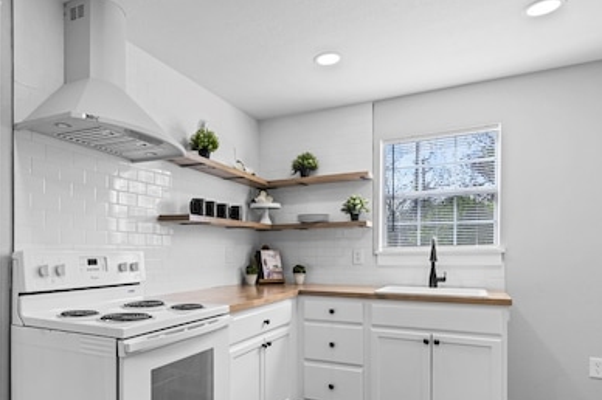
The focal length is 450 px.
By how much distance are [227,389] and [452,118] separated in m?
2.62

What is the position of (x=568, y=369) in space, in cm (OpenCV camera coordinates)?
(174, 114, 323)

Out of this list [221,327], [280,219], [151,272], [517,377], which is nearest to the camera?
[221,327]

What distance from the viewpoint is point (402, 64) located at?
3.23 m

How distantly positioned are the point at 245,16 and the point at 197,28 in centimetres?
29

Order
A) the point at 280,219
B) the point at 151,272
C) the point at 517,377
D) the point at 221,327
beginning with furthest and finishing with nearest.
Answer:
the point at 280,219 → the point at 517,377 → the point at 151,272 → the point at 221,327

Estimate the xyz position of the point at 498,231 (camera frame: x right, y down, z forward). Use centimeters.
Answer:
(137, 25, 350)

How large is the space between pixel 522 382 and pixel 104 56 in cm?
336

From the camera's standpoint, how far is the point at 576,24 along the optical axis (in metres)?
2.85

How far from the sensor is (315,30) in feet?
8.80

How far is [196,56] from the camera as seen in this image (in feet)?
9.49

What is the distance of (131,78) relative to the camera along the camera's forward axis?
266cm

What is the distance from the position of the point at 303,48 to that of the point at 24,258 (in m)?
2.00

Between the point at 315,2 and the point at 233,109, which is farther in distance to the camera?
the point at 233,109

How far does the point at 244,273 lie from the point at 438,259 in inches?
59.8

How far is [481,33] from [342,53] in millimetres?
761

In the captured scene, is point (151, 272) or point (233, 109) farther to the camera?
point (233, 109)

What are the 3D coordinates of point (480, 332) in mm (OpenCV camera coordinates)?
(1037, 800, 2825)

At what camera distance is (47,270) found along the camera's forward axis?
182 centimetres

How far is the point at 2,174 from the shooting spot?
1.79m

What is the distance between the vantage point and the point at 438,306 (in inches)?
114

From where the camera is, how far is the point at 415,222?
377cm

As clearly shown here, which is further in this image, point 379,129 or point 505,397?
point 379,129
